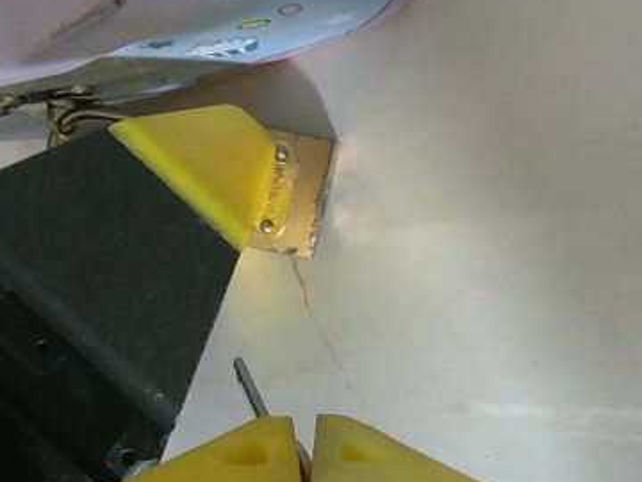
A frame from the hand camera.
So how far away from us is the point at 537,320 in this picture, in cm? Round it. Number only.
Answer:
15
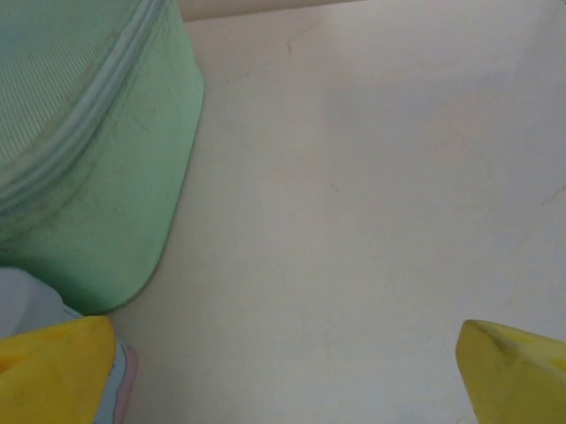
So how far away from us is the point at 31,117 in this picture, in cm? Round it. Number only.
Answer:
13
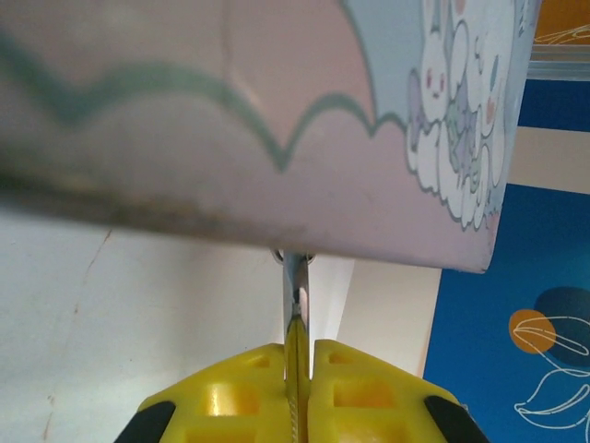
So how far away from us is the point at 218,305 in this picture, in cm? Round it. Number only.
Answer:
18
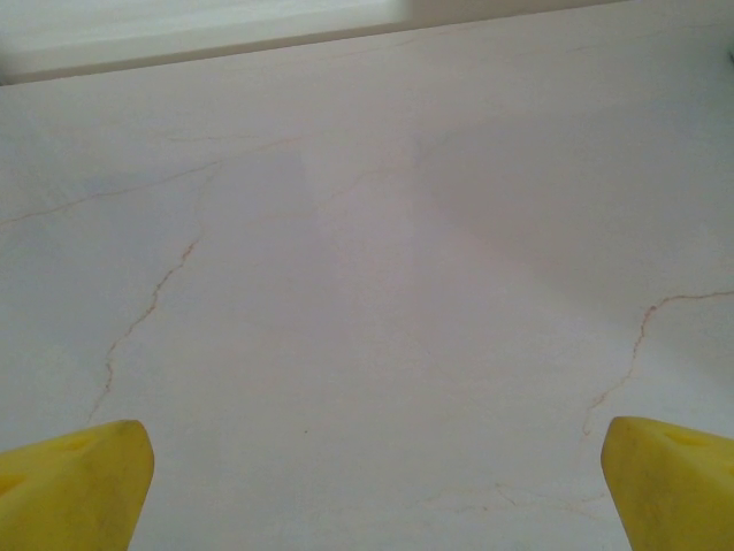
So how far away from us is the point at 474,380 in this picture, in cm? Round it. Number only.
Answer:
17
